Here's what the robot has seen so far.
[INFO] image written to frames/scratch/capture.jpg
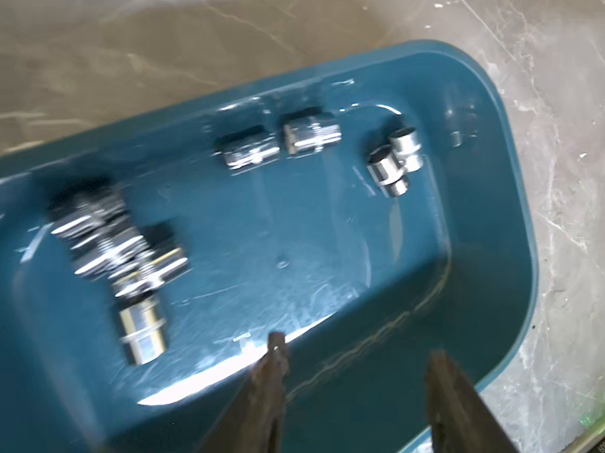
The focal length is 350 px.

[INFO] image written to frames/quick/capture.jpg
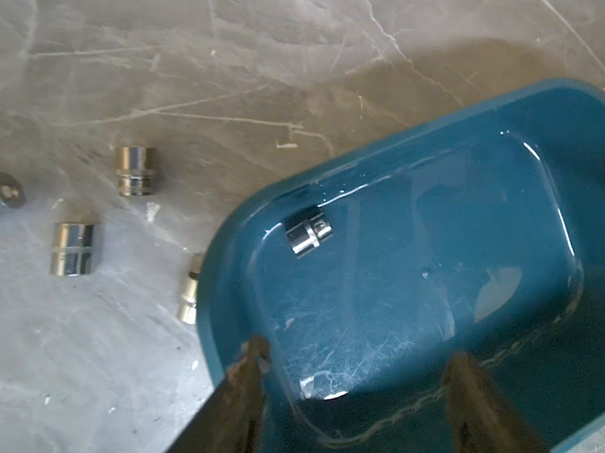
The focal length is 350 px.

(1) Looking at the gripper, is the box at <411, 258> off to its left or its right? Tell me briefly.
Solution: right
